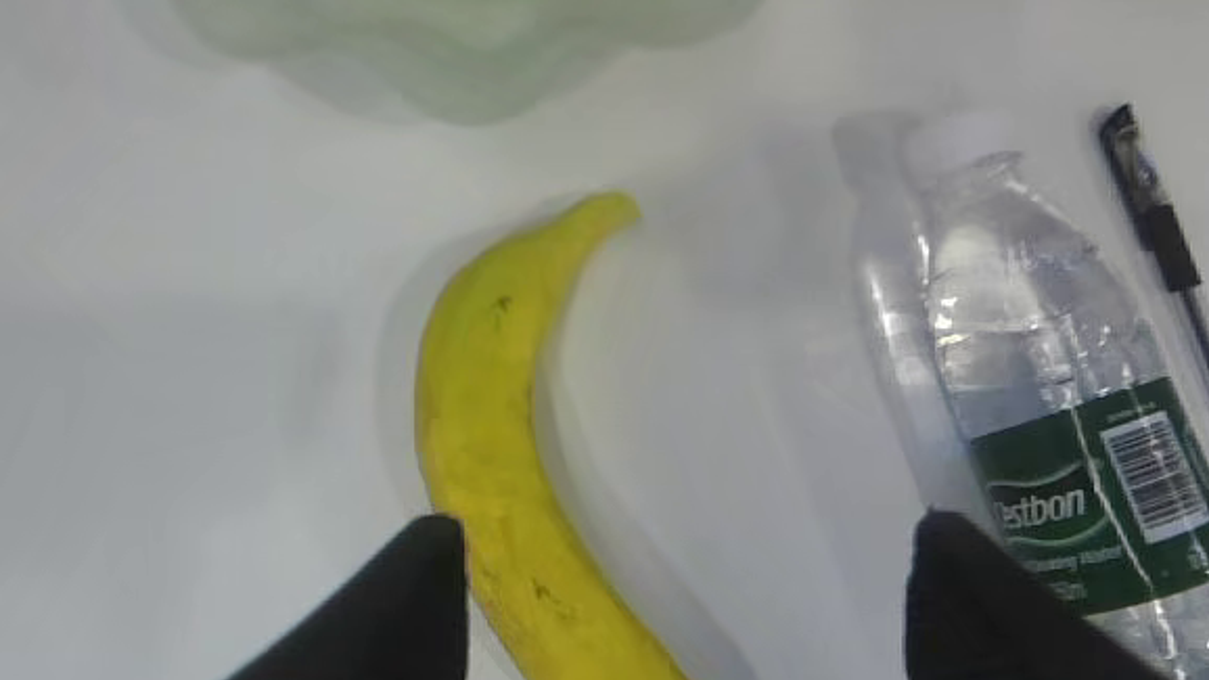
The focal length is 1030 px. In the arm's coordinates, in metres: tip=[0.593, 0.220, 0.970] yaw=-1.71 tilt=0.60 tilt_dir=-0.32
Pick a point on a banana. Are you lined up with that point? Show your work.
Banana: pixel (526, 496)
Going straight down, the gripper lands at: (603, 565)
Error right in the picture ~ -0.022 m
Error up in the picture ~ 0.018 m
Picture right, in the arm's axes = (cos(yaw), sin(yaw)) = (cos(-1.71), sin(-1.71)) = (-0.139, -0.990)
Picture up, in the arm's axes = (-sin(yaw), cos(yaw)) = (0.990, -0.139)
Move = error right * picture right + error up * picture up = -0.022 * (-0.139, -0.990) + 0.018 * (0.990, -0.139) = (0.021, 0.019) m
Target = tip + move = (0.593, 0.220) + (0.021, 0.019) = (0.614, 0.239) m
Distance to move = sqrt(0.021**2 + 0.019**2) = 0.028 m
Lined up (within 0.02 m)? 0.028 >= 0.02, so no
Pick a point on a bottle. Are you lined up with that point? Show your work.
Bottle: pixel (1069, 457)
Going straight down, the gripper lands at: (603, 565)
Error right in the picture ~ 0.123 m
Error up in the picture ~ 0.029 m
Picture right, in the arm's axes = (cos(yaw), sin(yaw)) = (cos(-1.71), sin(-1.71)) = (-0.139, -0.990)
Picture up, in the arm's axes = (-sin(yaw), cos(yaw)) = (0.990, -0.139)
Move = error right * picture right + error up * picture up = 0.123 * (-0.139, -0.990) + 0.029 * (0.990, -0.139) = (0.012, -0.126) m
Target = tip + move = (0.593, 0.220) + (0.012, -0.126) = (0.605, 0.094) m
Distance to move = sqrt(0.012**2 + (-0.126)**2) = 0.127 m
Lined up (within 0.02 m)? 0.127 >= 0.02, so no
